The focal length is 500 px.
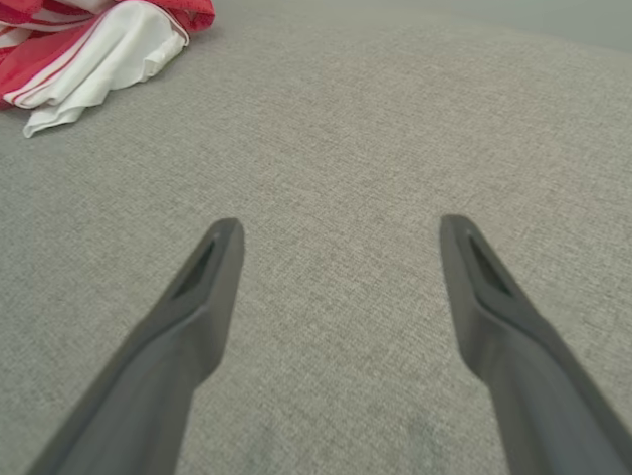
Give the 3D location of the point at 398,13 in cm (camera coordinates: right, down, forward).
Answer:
(6.9, -18.7, 40.0)

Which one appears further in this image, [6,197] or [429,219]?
[6,197]

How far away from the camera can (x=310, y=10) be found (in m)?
0.42

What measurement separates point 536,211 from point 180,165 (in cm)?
17.4

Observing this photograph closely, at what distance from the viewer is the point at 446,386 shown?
6.35 inches

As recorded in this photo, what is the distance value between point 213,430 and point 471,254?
111mm

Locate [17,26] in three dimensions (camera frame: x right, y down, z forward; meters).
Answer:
(-0.218, -0.154, 0.349)

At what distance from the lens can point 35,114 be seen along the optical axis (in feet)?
1.00

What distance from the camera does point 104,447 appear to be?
0.06 m

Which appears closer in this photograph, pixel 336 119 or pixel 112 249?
pixel 112 249

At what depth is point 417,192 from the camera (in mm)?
223

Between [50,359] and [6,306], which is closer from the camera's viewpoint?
[50,359]

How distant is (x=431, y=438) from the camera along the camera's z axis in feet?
0.50

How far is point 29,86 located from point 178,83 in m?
0.09

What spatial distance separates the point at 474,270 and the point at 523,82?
0.24 meters

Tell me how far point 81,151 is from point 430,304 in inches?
8.42

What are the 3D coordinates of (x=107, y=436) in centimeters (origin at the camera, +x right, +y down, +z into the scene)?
(-2.6, 2.5, 6.4)

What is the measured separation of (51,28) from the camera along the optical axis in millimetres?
352

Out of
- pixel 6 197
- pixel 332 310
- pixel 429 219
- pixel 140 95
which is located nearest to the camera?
pixel 332 310

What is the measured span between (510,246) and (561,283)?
0.02m

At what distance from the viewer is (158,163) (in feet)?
0.86

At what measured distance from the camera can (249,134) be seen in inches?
10.68

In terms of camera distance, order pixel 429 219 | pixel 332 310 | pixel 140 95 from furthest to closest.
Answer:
pixel 140 95
pixel 429 219
pixel 332 310
